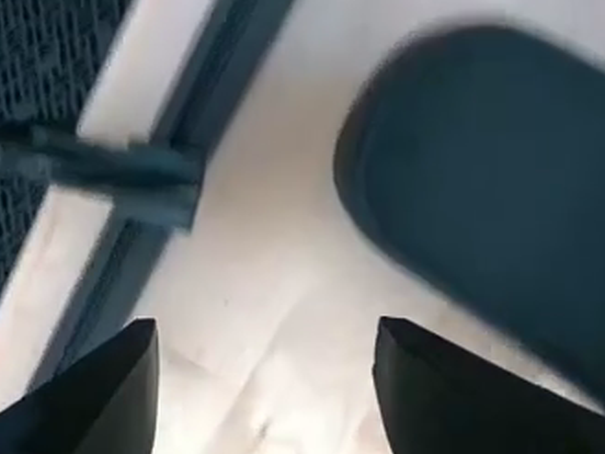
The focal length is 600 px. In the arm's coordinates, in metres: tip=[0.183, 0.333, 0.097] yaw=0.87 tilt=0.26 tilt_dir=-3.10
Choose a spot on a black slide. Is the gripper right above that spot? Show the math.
Black slide: at (585, 210)
Where the gripper would land: (297, 250)
Gap right in the picture ≈ 0.083 m
Gap up in the picture ≈ 0.018 m
Picture right, in the arm's axes = (cos(yaw), sin(yaw)) = (cos(0.87), sin(0.87)) = (0.645, 0.764)
Picture up, in the arm's axes = (-sin(yaw), cos(yaw)) = (-0.764, 0.645)
Move = gap right · picture right + gap up · picture up = 0.083 · (0.645, 0.764) + 0.018 · (-0.764, 0.645) = (0.040, 0.075) m
New position = tip + move = (0.183, 0.333) + (0.040, 0.075) = (0.223, 0.408) m
Length of the move = √(0.040² + 0.075²) = 0.085 m
Lined up (within 0.02 m)? 0.085 ≥ 0.02, so no
